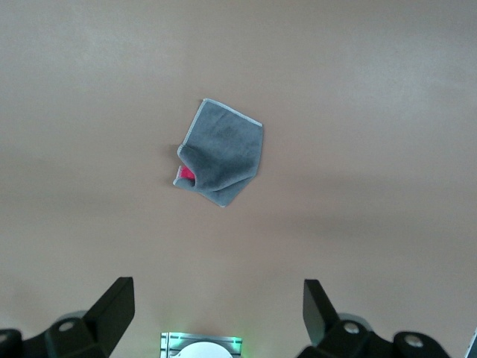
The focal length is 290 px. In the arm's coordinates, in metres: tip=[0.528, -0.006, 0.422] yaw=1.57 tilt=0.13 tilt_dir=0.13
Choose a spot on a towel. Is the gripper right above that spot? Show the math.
Towel: pixel (219, 152)
Going straight down, the gripper lands at: (228, 158)
Offset right in the image ≈ -0.018 m
Offset up in the image ≈ 0.012 m
Image right, in the arm's axes = (cos(yaw), sin(yaw)) = (cos(1.57), sin(1.57)) = (0.001, 1.000)
Image up, in the arm's axes = (-sin(yaw), cos(yaw)) = (-1.000, 0.001)
Move = offset right × image right + offset up × image up = -0.018 × (0.001, 1.000) + 0.012 × (-1.000, 0.001) = (-0.012, -0.018) m
Target = tip + move = (0.528, -0.006) + (-0.012, -0.018) = (0.516, -0.024) m
Length of the move = √((-0.012)² + (-0.018)²) = 0.022 m
Lined up (within 0.02 m)? 0.022 ≥ 0.02, so no
